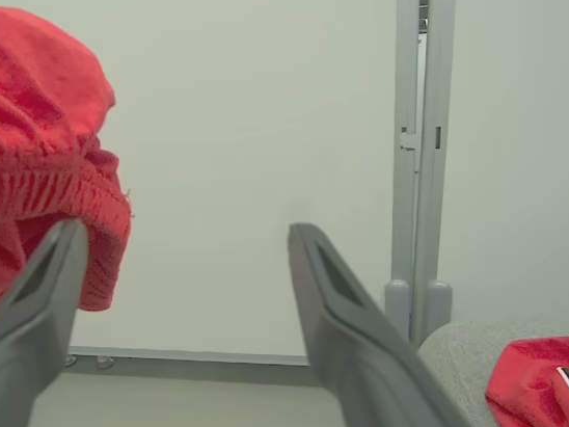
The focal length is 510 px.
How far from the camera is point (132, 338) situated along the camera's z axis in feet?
3.247

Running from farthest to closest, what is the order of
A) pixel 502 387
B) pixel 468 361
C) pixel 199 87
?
pixel 199 87, pixel 468 361, pixel 502 387

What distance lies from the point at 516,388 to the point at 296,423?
557mm

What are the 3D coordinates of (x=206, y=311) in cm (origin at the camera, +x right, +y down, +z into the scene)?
(-14.9, 18.7, 96.7)

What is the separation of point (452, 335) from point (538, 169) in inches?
15.71

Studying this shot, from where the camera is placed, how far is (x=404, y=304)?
3.073ft

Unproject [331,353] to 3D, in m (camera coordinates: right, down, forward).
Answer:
(0.007, 0.023, 0.089)

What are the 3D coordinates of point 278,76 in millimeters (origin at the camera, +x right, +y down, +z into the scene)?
(-10, -221, 833)

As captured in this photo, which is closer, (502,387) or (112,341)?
(502,387)

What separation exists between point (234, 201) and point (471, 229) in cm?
38.5

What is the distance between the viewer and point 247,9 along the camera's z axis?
0.801 metres

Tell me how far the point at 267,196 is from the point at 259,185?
0.025 m

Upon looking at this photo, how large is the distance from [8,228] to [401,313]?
33.98 inches

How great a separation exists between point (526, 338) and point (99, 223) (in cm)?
50.1

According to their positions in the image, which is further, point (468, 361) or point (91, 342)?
point (91, 342)

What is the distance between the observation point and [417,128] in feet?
2.820

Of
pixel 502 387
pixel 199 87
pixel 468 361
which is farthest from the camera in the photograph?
pixel 199 87

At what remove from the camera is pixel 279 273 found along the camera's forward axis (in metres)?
0.938

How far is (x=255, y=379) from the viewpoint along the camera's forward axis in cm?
103.0

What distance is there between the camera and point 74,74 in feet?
0.459

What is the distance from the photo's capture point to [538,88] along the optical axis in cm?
83.8

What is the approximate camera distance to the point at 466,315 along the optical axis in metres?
0.946
